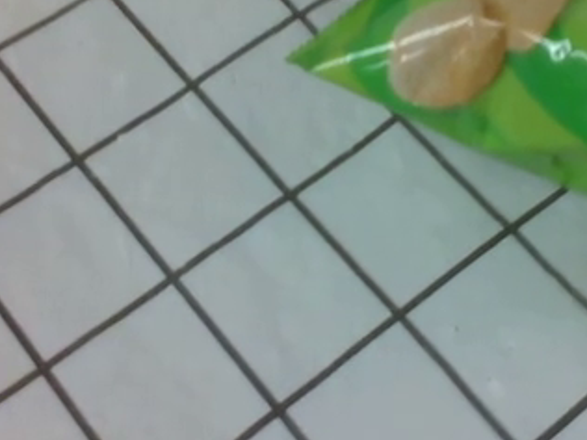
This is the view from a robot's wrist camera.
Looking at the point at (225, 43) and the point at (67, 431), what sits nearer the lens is the point at (67, 431).
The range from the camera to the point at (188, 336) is 30 centimeters.
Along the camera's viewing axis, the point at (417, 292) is 30 centimeters out.
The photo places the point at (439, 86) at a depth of 28 centimeters.
